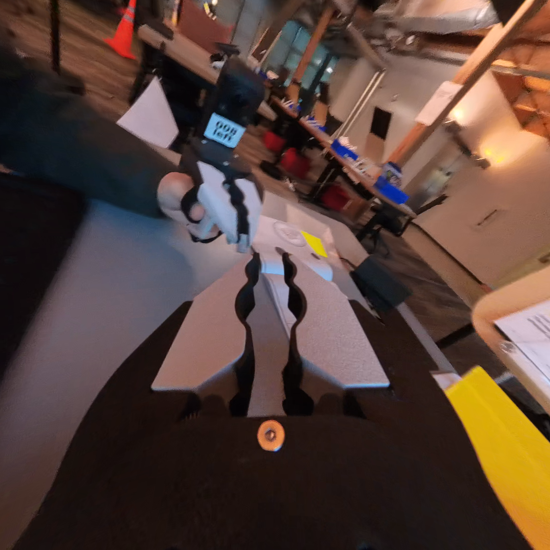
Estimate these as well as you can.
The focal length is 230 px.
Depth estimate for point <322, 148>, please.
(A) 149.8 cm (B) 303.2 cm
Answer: B
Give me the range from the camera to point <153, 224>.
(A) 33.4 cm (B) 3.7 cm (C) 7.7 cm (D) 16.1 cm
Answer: A
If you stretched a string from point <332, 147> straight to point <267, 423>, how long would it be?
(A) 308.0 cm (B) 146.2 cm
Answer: A
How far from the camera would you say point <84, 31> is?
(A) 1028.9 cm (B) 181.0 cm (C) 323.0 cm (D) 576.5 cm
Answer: C
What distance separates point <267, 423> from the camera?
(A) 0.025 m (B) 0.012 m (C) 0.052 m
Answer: C
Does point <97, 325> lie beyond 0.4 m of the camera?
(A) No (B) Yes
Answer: A
